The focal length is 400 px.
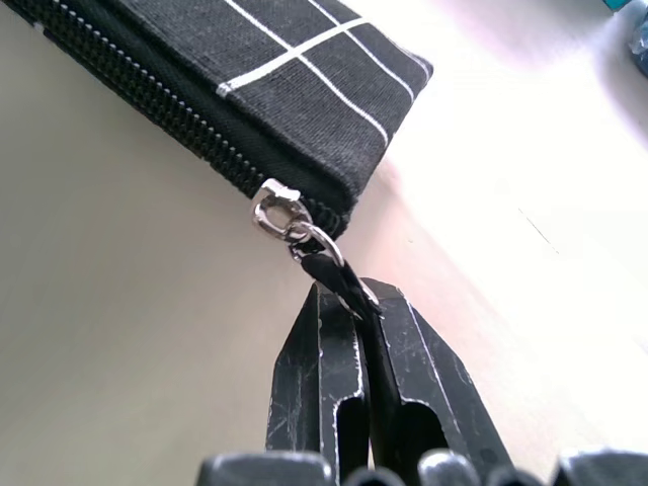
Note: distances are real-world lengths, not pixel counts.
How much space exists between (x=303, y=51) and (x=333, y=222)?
0.183 ft

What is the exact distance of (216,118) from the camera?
0.09m

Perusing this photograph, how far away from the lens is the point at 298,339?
72 mm

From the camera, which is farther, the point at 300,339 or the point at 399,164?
the point at 399,164

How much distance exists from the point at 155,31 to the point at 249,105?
0.03 meters

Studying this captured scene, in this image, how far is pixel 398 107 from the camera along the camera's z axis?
124 millimetres

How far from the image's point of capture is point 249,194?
87 millimetres

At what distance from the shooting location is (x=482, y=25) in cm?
22.1

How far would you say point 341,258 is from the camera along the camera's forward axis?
7.7 centimetres

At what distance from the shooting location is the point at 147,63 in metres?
0.08

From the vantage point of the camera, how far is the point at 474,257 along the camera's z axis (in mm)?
171

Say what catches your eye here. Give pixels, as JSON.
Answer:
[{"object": "metal ring", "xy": [274, 211]}, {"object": "black pull cord", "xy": [335, 272]}]

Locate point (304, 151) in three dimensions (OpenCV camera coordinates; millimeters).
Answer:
(-3, -20, 86)

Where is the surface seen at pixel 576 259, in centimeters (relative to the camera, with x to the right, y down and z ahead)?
(12.6, 0.8, 19.5)

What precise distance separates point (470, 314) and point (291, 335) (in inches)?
4.29

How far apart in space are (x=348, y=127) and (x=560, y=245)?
14.6 cm

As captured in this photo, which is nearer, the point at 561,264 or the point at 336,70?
the point at 336,70

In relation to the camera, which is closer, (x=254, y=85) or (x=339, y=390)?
(x=339, y=390)
